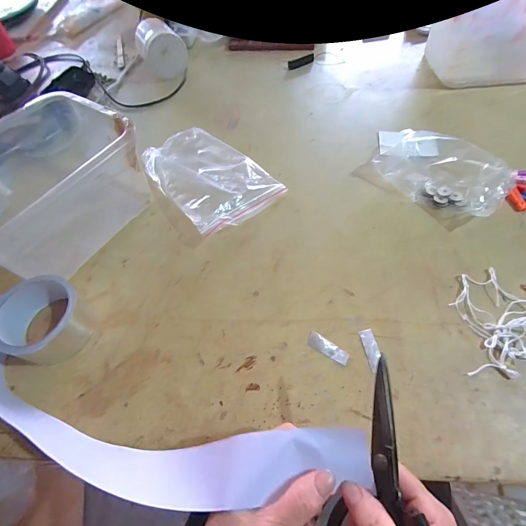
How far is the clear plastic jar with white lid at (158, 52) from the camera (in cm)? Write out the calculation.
Opposite edges: (143, 19), (181, 75)
Real span: about 14.8 cm
Span in the image = sqrt((181 - 143)^2 + (75 - 19)^2) = 68 px
Focal length: about 310 px
Distance from the camera = focal length * real span / span in the image = 310 * 14.8 / 68 = 67.5 cm
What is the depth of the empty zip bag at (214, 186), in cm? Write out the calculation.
Opposite edges: (179, 234), (282, 183)
Real span: about 17.9 cm
Span in the image = sqrt((282 - 179)^2 + (234 - 183)^2) = 115 px
Distance from the camera = focal length * real span / span in the image = 310 * 17.9 / 115 = 48.3 cm
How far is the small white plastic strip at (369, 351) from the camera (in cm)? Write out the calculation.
Opposite edges: (360, 331), (375, 374)
Real span: about 5.0 cm
Span in the image = sqrt((375 - 360)^2 + (374 - 331)^2) = 46 px
Distance from the camera = focal length * real span / span in the image = 310 * 5.0 / 46 = 33.7 cm
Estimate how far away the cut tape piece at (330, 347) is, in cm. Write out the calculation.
Opposite edges: (309, 336), (347, 362)
Real span: about 5.1 cm
Span in the image = sqrt((347 - 309)^2 + (362 - 336)^2) = 46 px
Distance from the camera = focal length * real span / span in the image = 310 * 5.1 / 46 = 34.4 cm
